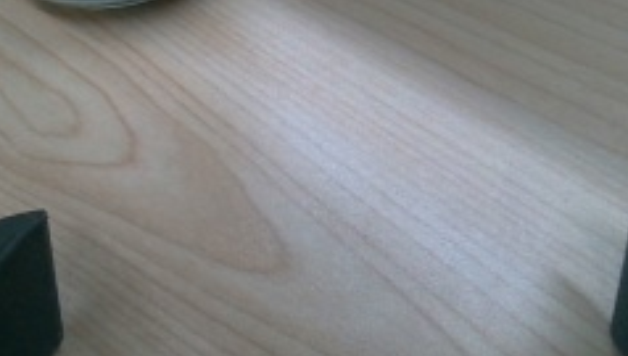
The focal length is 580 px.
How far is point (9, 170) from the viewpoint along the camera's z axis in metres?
0.106

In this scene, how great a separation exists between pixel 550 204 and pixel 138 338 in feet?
0.259

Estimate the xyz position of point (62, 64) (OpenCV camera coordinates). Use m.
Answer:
(-0.053, -0.024, 0.119)

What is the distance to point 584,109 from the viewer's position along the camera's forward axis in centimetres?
12.3

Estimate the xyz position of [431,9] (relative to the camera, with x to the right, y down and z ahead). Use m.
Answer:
(0.027, -0.038, 0.133)

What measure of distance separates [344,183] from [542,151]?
41 millimetres

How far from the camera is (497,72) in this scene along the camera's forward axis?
12.6cm

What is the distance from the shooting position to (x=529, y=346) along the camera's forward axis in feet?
0.321

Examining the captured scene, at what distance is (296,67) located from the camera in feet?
0.402

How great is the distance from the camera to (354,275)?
10.2cm

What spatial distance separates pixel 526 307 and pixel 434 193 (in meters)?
0.026

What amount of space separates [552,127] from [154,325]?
0.087 meters

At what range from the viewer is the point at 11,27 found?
0.402 feet

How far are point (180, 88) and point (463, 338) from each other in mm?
73

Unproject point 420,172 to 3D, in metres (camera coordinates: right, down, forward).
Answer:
(0.020, -0.001, 0.112)

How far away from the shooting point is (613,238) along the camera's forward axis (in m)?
0.109

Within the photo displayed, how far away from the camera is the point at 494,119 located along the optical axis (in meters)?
0.120

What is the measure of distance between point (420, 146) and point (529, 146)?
22 millimetres
